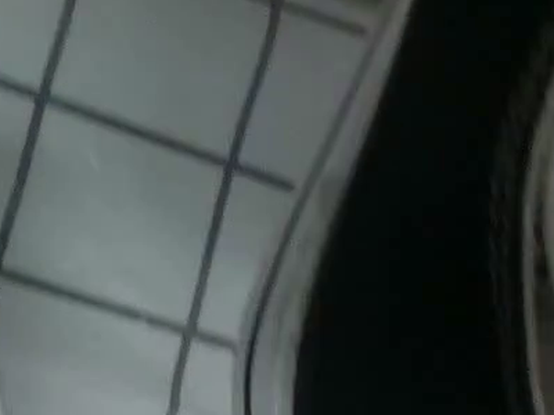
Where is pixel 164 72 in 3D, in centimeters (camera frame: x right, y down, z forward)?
(-2.6, -3.2, 29.4)

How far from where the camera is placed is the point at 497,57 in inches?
6.41

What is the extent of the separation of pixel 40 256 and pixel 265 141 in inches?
2.45

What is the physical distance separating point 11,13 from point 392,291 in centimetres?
14.5

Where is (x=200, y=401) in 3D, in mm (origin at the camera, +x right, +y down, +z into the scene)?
(-18, 45, 291)

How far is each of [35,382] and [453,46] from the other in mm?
145

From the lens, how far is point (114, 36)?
0.950ft

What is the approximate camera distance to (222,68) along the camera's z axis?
0.300 metres

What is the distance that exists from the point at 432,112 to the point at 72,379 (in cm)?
13.9

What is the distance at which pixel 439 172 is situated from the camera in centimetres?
16.6

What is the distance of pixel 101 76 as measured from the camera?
0.288 m

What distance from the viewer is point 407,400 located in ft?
0.552

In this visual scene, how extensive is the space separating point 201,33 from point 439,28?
138mm

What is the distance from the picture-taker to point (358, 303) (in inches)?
6.76

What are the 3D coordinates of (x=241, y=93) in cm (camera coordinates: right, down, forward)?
(-0.9, -2.7, 30.2)

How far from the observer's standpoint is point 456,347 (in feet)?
0.537

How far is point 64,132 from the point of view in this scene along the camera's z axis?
28.3 cm
